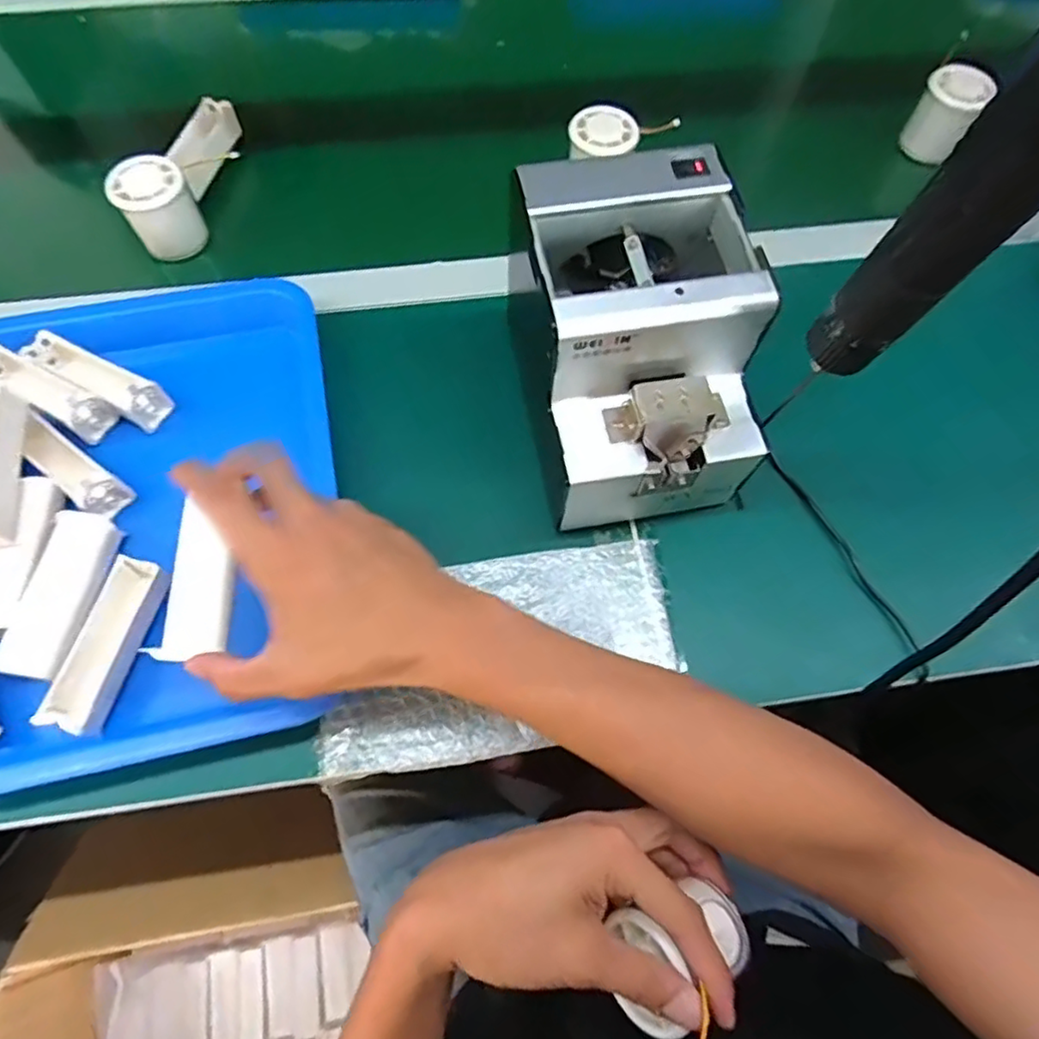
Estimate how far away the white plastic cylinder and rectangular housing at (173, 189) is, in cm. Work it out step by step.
Endpoints: (113, 206), (236, 111)
Actual size ≈ 13.2 cm
Apparent size = √((236 − 113)² + (206 − 111)²) = 155 px
Focal length ≈ 630 px
Depth = focal length × actual size ÷ apparent size = 630 × 13.2 ÷ 155 = 53.7 cm
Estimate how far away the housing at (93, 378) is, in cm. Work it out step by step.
Endpoints: (35, 335), (168, 416)
Actual size ≈ 11.1 cm
Apparent size = √((168 − 35)² + (416 − 335)²) = 156 px
Depth = focal length × actual size ÷ apparent size = 630 × 11.1 ÷ 156 = 44.8 cm
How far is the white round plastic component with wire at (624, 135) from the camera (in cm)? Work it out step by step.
Endpoints: (567, 130), (679, 126)
Actual size ≈ 9.6 cm
Apparent size = √((679 − 567)² + (130 − 126)²) = 112 px
Depth = focal length × actual size ÷ apparent size = 630 × 9.6 ÷ 112 = 54.0 cm
